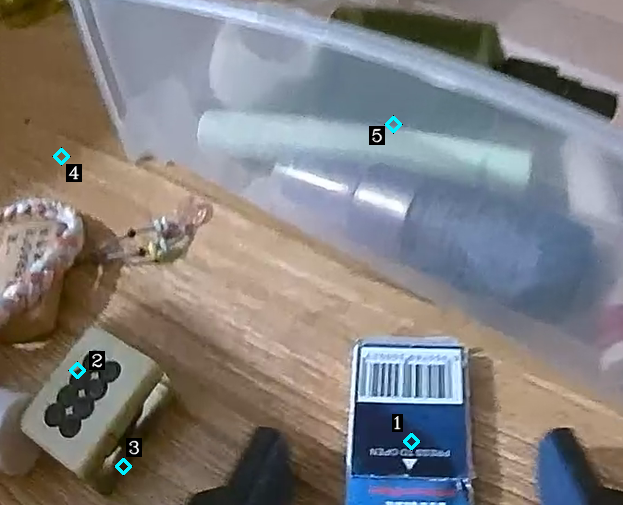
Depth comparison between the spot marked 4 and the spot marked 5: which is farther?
The spot marked 4
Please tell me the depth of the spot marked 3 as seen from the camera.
5.1 in
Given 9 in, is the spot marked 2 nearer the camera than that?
Yes
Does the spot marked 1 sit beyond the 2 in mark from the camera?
Yes
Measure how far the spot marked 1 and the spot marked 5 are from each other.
2.7 in
